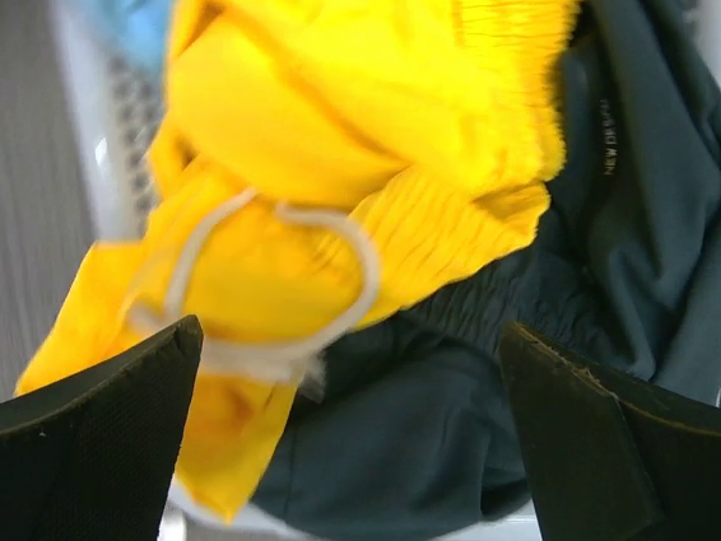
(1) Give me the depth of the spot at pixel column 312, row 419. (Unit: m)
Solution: Around 0.205 m
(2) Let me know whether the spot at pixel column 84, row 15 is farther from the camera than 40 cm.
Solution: No
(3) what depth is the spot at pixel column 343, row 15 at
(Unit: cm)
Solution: Around 18.1 cm
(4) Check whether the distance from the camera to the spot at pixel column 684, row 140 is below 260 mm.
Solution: Yes
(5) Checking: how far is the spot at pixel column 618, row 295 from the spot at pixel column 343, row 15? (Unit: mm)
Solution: Around 150 mm
